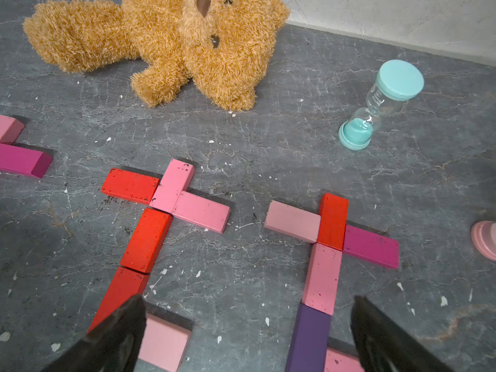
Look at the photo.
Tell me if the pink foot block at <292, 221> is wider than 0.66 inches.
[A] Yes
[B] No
[A] Yes
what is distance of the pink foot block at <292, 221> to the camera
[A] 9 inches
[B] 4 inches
[A] 9 inches
